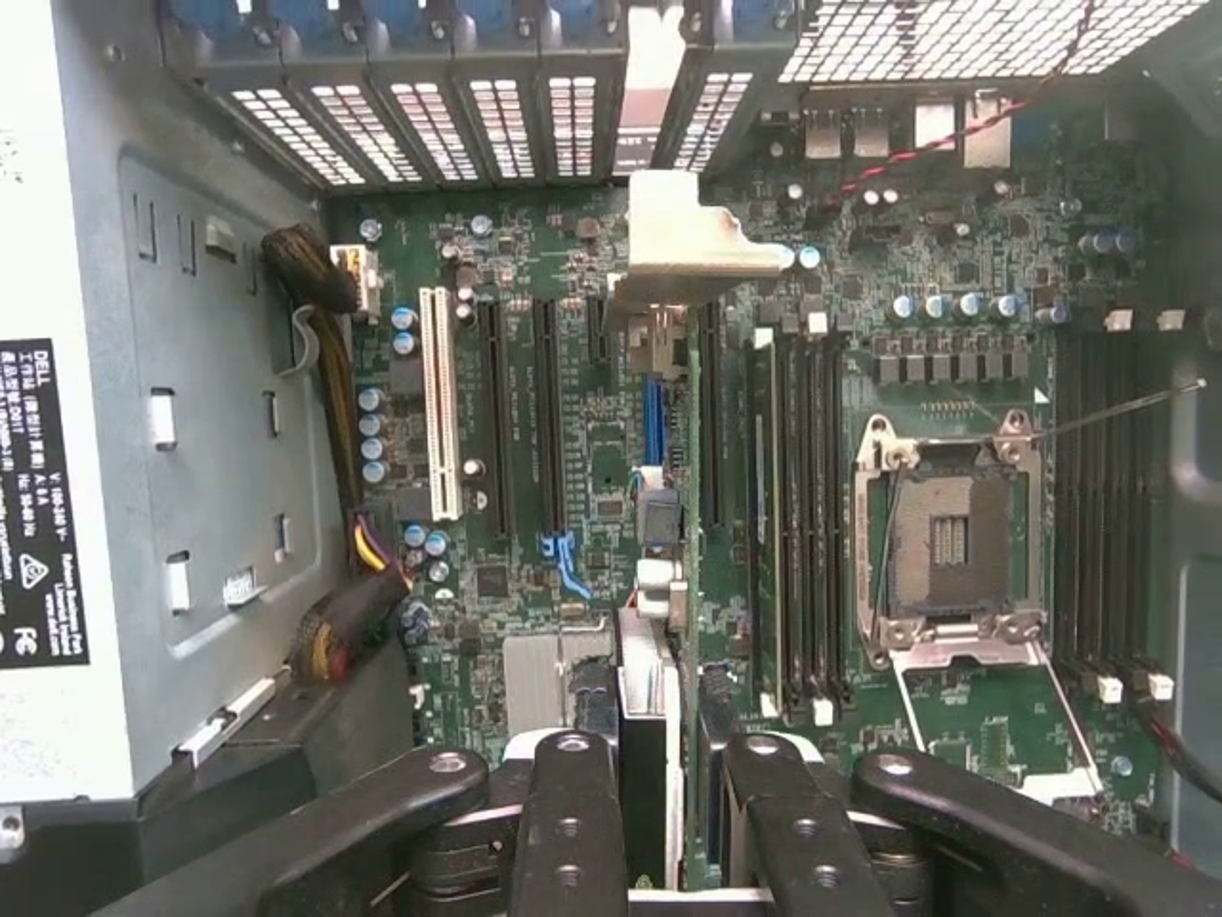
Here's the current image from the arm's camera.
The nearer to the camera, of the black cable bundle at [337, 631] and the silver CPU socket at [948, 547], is the black cable bundle.
